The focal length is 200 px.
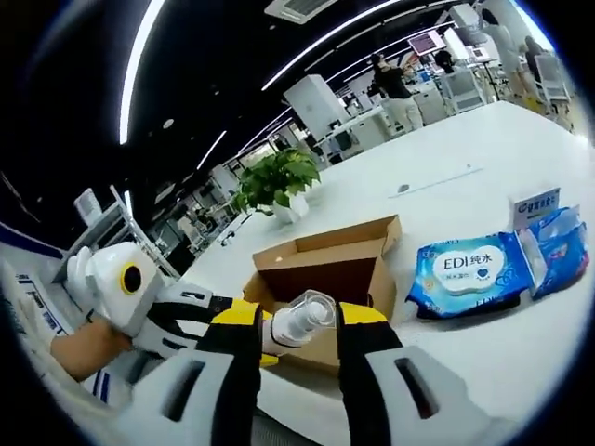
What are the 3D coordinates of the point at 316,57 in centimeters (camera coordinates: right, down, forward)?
(45.6, -410.6, 368.0)

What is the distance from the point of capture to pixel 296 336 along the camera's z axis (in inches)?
4.26

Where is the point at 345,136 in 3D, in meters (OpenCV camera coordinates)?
(1.042, -1.855, 3.999)

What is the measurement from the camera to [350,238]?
43.6 cm

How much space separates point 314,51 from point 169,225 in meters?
6.590

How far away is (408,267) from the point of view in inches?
11.53

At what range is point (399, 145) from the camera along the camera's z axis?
0.775m

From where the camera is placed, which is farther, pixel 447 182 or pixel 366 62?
pixel 366 62

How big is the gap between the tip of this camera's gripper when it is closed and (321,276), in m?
0.202

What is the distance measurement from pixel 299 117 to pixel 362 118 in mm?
3014

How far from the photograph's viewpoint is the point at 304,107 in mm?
4911

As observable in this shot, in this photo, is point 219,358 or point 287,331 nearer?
point 219,358

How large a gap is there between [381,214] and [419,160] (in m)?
0.285

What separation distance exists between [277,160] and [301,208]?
0.223 metres

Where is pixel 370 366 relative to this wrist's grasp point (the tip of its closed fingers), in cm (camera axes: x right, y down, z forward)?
(1.4, -0.3, -7.6)

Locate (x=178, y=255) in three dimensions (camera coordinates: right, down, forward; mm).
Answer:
(-1695, 515, 2355)

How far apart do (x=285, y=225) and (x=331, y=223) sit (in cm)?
28.3

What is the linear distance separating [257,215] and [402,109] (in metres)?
2.113

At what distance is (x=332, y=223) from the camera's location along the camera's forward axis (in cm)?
60.3

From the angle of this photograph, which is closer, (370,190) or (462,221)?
(462,221)

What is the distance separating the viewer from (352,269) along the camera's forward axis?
278 millimetres

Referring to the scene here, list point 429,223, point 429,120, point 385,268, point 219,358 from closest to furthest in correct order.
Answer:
point 219,358 → point 385,268 → point 429,223 → point 429,120

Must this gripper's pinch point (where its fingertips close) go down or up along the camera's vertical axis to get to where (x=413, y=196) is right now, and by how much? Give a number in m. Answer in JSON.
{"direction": "up", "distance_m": 0.114}

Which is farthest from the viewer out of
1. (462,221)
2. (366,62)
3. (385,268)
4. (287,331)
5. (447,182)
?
(366,62)

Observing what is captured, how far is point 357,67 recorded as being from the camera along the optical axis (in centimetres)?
464.9

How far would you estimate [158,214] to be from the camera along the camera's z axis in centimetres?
530.5

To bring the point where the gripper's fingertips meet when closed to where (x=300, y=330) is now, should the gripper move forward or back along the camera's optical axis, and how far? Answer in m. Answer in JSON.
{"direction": "back", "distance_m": 0.022}
